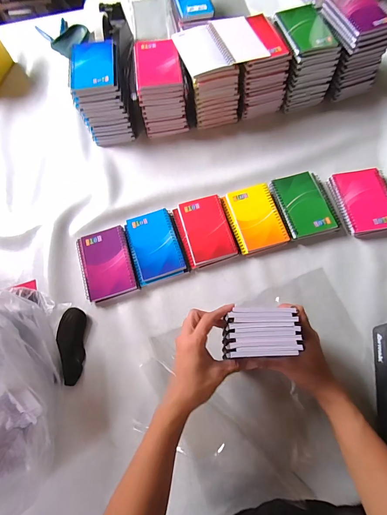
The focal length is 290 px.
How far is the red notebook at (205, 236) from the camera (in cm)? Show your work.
Opposite edges: (193, 200), (215, 262)
Actual size ≈ 12.8 cm
Size in pixels = sqrt((215 - 193)^2 + (262 - 200)^2) = 66 px
Distance = focal length * actual size / size in pixels = 290 * 12.8 / 66 = 56.2 cm
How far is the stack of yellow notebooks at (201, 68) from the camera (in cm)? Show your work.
Opposite edges: (197, 26), (225, 124)
Actual size ≈ 22.2 cm
Size in pixels = sqrt((225 - 197)^2 + (124 - 26)^2) = 102 px
Distance = focal length * actual size / size in pixels = 290 * 22.2 / 102 = 63.1 cm
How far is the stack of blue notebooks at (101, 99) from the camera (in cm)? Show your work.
Opposite edges: (90, 42), (111, 146)
Actual size ≈ 22.9 cm
Size in pixels = sqrt((111 - 90)^2 + (146 - 42)^2) = 106 px
Distance = focal length * actual size / size in pixels = 290 * 22.9 / 106 = 62.7 cm
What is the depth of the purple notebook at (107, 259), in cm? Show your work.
Opposite edges: (97, 232), (114, 298)
Actual size ≈ 12.7 cm
Size in pixels = sqrt((114 - 97)^2 + (298 - 232)^2) = 68 px
Distance = focal length * actual size / size in pixels = 290 * 12.7 / 68 = 54.2 cm
